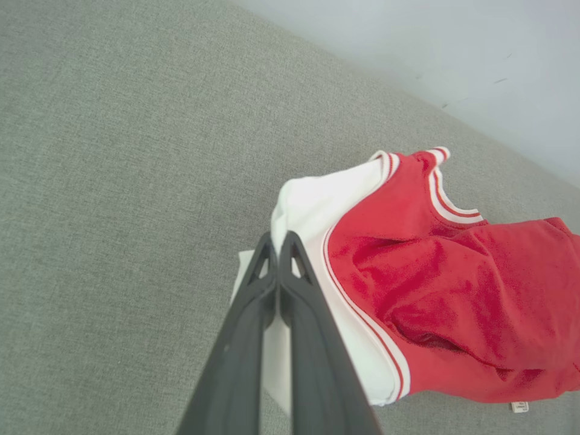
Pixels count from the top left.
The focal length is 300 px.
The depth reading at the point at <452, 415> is 24.7 centimetres.
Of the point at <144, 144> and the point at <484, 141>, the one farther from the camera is the point at <484, 141>.
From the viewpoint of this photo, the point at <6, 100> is 17.7 centimetres away.
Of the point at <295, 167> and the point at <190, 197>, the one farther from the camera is the point at <295, 167>.
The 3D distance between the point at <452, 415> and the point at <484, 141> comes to 31.4 centimetres.
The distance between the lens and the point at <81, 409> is 15.6 centimetres.
